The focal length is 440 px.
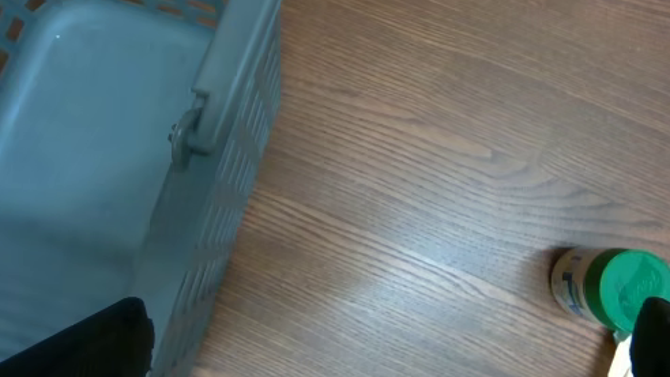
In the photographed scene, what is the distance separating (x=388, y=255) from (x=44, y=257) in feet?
1.003

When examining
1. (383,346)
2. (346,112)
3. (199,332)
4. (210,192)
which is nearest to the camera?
(210,192)

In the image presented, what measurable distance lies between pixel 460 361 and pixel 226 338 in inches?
8.46

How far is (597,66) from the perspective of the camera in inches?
17.30

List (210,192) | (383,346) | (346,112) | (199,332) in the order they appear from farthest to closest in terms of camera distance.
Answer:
(346,112)
(383,346)
(199,332)
(210,192)

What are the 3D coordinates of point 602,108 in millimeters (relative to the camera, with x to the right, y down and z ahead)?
(278, -83, 434)

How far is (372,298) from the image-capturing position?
1.359ft

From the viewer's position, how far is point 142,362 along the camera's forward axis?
0.310 feet

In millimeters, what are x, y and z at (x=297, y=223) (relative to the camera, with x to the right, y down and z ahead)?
(-34, 33, 423)

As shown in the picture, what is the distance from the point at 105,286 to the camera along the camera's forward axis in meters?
0.406

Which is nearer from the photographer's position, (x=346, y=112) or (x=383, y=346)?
(x=383, y=346)

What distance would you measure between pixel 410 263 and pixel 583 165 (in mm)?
203

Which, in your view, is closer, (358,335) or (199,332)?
(199,332)

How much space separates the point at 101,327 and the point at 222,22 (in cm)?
10.8

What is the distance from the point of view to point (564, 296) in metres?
0.368

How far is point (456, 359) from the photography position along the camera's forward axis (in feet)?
1.336

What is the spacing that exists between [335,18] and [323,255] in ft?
0.784

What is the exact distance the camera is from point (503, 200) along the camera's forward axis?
1.390 feet

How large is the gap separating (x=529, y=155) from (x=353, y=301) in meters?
0.224

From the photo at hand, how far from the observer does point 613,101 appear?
43.4cm

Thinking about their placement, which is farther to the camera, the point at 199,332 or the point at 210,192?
the point at 199,332

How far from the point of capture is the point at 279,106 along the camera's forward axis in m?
0.438

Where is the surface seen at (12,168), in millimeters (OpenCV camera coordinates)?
(-289, -19, 419)
